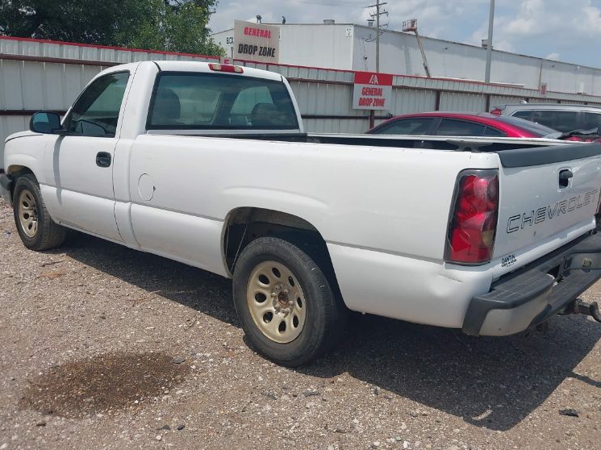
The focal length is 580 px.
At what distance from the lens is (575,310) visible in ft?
11.6

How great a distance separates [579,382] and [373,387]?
1.32 metres

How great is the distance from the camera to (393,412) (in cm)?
324

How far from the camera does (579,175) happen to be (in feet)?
11.9

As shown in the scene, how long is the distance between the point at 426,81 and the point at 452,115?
8.16 metres

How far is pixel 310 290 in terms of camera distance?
11.1 feet

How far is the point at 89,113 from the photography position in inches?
206

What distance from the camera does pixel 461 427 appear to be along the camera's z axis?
311 centimetres

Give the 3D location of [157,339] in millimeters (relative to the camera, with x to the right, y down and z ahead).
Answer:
(-999, 805, 4136)

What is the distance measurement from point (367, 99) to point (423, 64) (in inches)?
1341

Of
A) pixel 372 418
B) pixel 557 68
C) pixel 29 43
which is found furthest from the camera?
pixel 557 68

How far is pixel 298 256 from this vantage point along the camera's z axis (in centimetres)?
343

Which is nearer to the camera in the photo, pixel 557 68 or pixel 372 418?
pixel 372 418

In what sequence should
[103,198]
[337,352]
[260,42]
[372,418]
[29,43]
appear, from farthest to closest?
[260,42]
[29,43]
[103,198]
[337,352]
[372,418]

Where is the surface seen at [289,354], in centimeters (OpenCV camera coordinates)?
(-7, 79, 361)

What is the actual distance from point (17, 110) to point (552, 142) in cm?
809

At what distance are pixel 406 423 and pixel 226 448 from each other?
962 mm

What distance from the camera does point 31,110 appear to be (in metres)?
9.37

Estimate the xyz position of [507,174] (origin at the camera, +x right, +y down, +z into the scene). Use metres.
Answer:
(1.02, -0.25, 2.86)

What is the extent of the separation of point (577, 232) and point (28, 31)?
839 inches

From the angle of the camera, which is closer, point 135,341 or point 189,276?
point 135,341

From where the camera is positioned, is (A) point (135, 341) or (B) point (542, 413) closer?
(B) point (542, 413)

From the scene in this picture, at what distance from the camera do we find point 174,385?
350 cm
